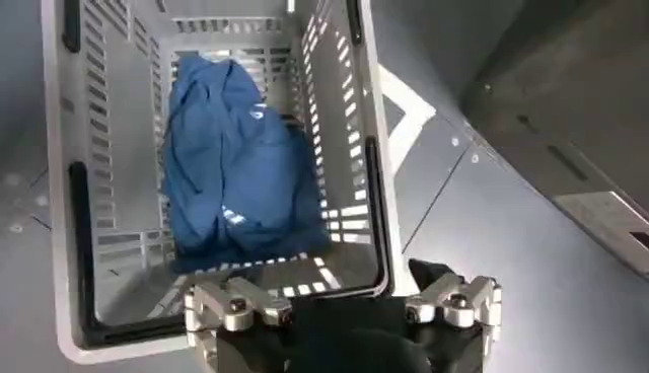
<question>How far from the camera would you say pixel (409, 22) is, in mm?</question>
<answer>623</answer>
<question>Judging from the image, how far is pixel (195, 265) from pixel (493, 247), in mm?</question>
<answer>488</answer>
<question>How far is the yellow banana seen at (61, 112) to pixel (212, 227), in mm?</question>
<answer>Yellow banana not visible.</answer>
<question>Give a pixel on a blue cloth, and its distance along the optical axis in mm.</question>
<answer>(238, 162), 486 millimeters</answer>
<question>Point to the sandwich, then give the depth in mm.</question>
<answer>Not in view.</answer>
